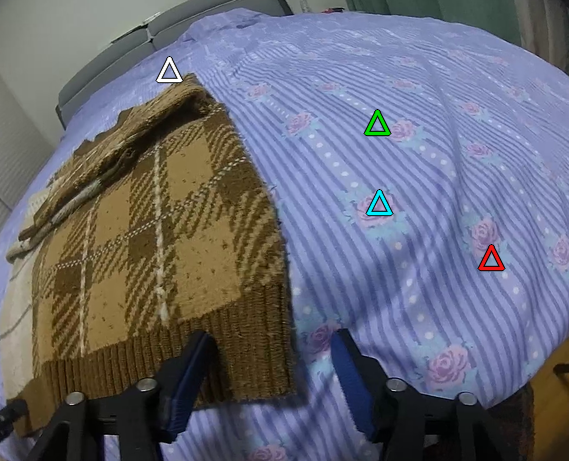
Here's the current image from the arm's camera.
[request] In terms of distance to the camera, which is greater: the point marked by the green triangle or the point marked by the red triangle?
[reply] the point marked by the green triangle
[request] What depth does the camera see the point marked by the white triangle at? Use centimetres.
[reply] roughly 54.2 cm
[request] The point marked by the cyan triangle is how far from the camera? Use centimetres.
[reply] roughly 11.5 cm
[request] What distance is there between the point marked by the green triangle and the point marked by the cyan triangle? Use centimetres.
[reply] roughly 6.5 cm
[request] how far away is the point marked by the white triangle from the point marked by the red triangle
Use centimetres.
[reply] roughly 73.9 cm
